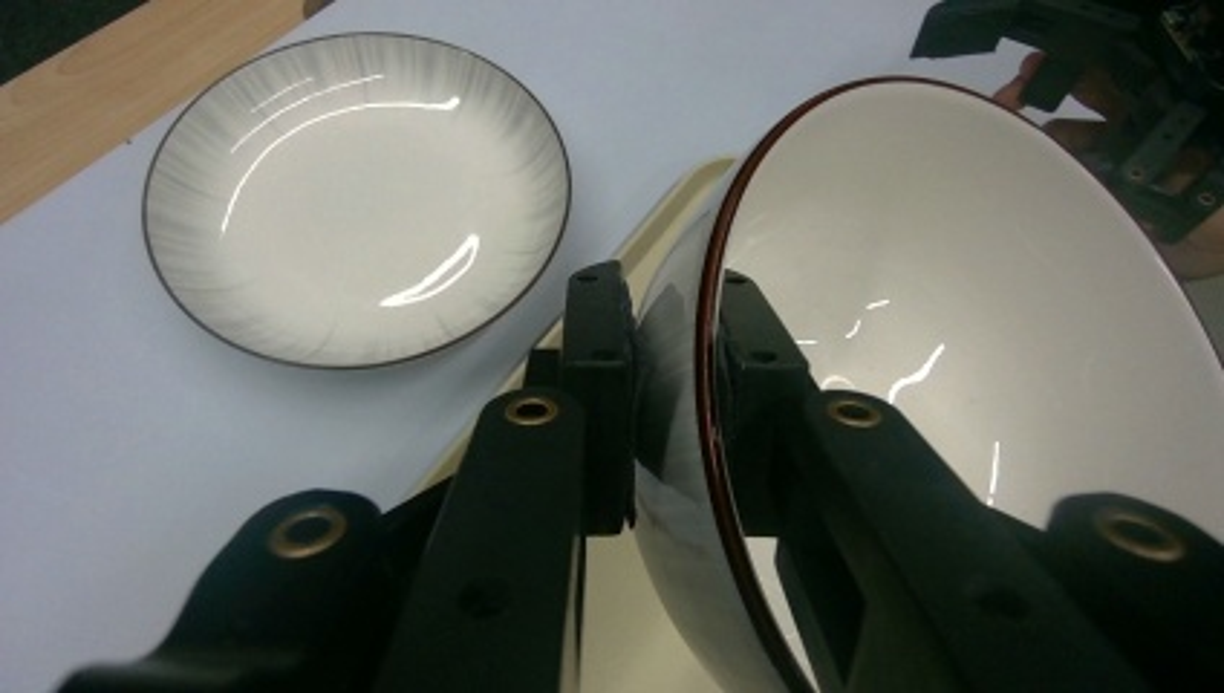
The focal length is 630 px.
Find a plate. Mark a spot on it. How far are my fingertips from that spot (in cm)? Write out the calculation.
Where the fingertips would meet: at (639, 319), depth ≈ 10.8 cm
Plate: at (359, 186), depth ≈ 30.7 cm
Ahead = object depth - fingertip depth = 30.7 - 10.8 = 19.9 cm
Right of the fingertips ≈ -12.9 cm
Down from the fingertips ≈ -7.4 cm
Total distance = sqrt(ahead^2 + right^2 + down^2) = sqrt(19.9^2 + (-12.9)^2 + (-7.4)^2) = 24.8 cm
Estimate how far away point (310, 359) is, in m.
0.248
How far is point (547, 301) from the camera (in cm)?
29.6
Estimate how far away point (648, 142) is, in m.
0.342
